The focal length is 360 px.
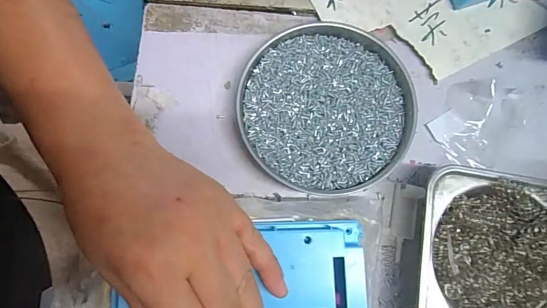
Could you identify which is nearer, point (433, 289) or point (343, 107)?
point (433, 289)

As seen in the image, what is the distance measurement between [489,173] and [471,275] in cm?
7.1

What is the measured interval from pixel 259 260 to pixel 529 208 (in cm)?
19.2

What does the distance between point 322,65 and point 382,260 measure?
16.3 centimetres

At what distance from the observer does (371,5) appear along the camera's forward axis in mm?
316

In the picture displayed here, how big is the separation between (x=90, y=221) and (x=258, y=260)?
3.62 inches

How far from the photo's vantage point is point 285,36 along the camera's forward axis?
292 mm

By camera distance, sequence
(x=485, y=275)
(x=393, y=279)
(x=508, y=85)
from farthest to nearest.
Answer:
(x=508, y=85) > (x=393, y=279) > (x=485, y=275)

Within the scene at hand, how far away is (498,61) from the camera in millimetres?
313

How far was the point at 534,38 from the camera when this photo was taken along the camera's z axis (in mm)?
316

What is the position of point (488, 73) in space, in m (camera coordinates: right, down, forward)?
(0.186, -0.070, 0.311)

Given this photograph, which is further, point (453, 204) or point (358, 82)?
point (358, 82)

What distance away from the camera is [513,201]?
0.251 meters

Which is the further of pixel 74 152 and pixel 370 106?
pixel 370 106

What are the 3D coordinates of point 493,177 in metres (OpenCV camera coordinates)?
(0.155, 0.016, 0.253)

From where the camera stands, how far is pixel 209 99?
30.0cm

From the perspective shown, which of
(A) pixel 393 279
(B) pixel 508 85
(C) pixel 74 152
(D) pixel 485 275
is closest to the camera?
(C) pixel 74 152

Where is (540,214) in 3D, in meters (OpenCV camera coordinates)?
(0.184, 0.042, 0.249)

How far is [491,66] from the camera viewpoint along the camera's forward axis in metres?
0.311

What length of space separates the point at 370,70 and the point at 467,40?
3.74 inches

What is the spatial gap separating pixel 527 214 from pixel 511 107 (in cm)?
10.4

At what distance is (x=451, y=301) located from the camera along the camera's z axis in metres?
0.244

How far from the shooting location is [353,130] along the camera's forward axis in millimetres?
291
